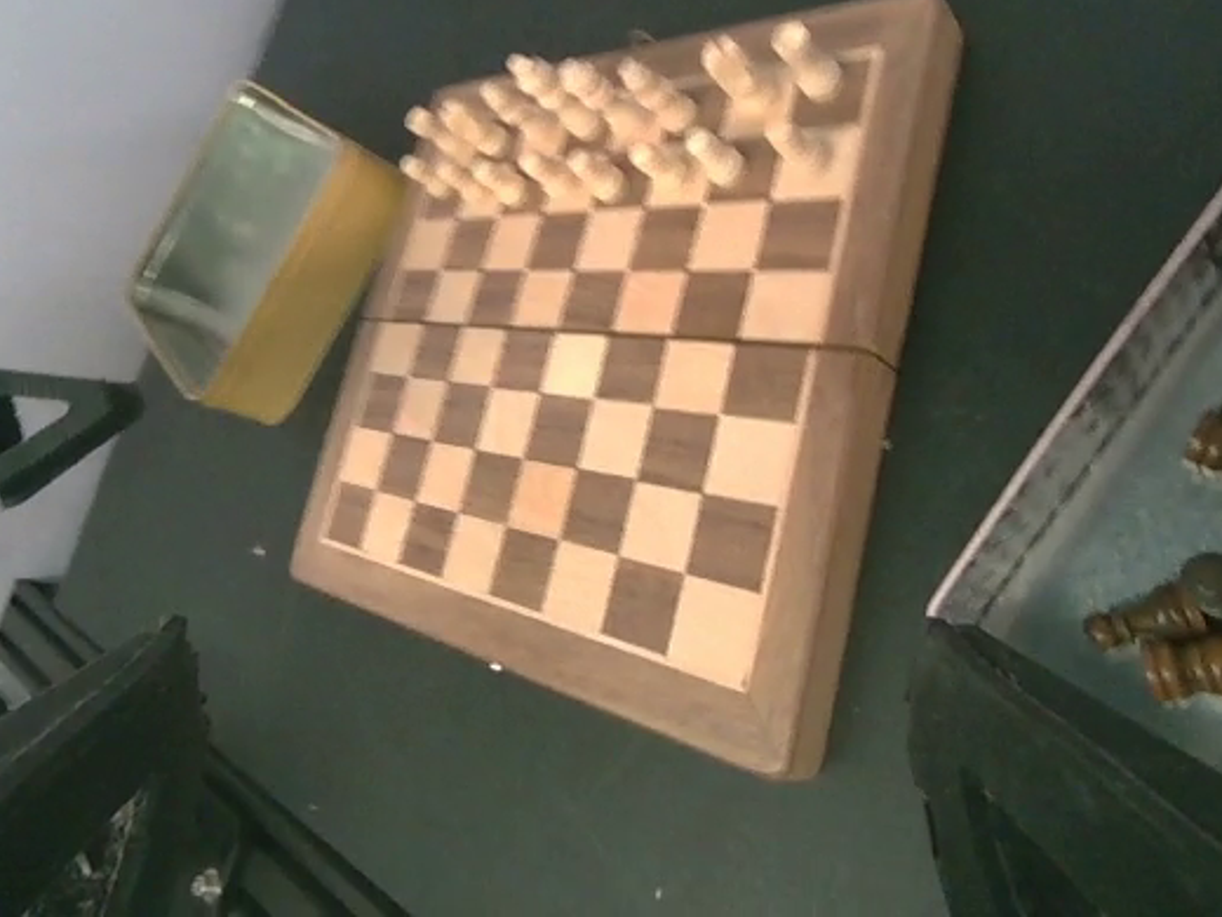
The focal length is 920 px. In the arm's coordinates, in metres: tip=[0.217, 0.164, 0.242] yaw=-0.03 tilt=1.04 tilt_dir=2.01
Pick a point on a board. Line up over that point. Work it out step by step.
Board: pixel (598, 471)
Where the gripper would land: (1058, 737)
Error right in the picture: about -0.144 m
Error up in the picture: about 0.102 m
Picture right, in the arm's axes = (cos(yaw), sin(yaw)) = (cos(-0.03), sin(-0.03)) = (1.000, -0.030)
Picture up, in the arm's axes = (-sin(yaw), cos(yaw)) = (0.030, 1.000)
Move = error right * picture right + error up * picture up = -0.144 * (1.000, -0.030) + 0.102 * (0.030, 1.000) = (-0.141, 0.106) m
Goal = tip + move = (0.217, 0.164) + (-0.141, 0.106) = (0.076, 0.270) m
Length of the move = sqrt((-0.141)^2 + 0.106^2) = 0.176 m
Already lined up (within 0.02 m)? 0.176 >= 0.02, so no
